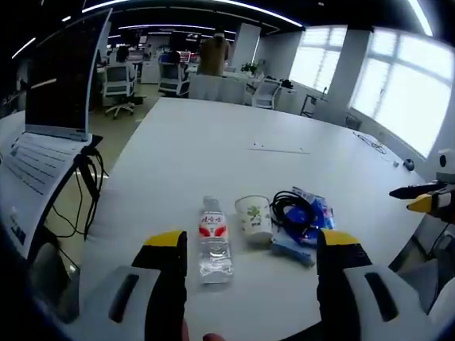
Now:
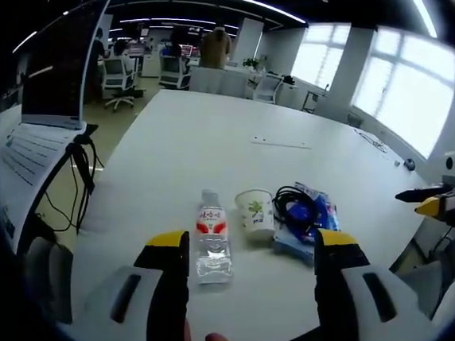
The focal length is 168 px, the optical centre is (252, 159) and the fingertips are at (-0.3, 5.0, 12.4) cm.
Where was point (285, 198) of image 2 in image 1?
[283, 202]
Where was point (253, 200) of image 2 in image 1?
[251, 205]
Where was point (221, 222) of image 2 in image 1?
[222, 226]
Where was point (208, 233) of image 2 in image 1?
[209, 236]
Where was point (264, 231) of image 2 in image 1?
[262, 234]
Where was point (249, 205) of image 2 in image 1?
[247, 210]
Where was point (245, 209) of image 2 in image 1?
[244, 213]
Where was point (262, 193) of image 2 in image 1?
[260, 198]
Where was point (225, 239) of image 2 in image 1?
[226, 241]
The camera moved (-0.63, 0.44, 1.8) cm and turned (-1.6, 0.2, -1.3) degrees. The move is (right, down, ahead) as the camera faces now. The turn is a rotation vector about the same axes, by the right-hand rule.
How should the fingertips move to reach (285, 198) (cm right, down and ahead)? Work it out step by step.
Match in image 1: (283, 202)
Lens distortion: small
Without the rotation = (283, 202) rotated by (1.6, -0.2, 1.3) degrees = (281, 198)
Disparity in x = 281 - 285 = -4 px, too small to triangulate
Depth by eye: about 37.8 cm
Right of the camera: about 7.8 cm
Down from the camera: about 9.1 cm
Offset = (right, down, depth) - fingertips = (7.8, 9.1, 37.8) - (-0.3, 5.0, 12.4) = (8.1, 4.1, 25.4) cm
Would the fingertips close on that exact spot? no
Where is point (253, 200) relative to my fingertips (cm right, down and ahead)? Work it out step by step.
Match in image 1: (251, 205)
Lens distortion: small
Without the rotation = (251, 205) rotated by (1.6, -0.2, 1.3) degrees = (249, 200)
Disparity in x = 249 - 253 = -4 px, too small to triangulate
Depth by eye: about 29.1 cm
Right of the camera: about 0.2 cm
Down from the camera: about 7.3 cm
Offset = (right, down, depth) - fingertips = (0.2, 7.3, 29.1) - (-0.3, 5.0, 12.4) = (0.5, 2.3, 16.7) cm
Would the fingertips close on that exact spot? no
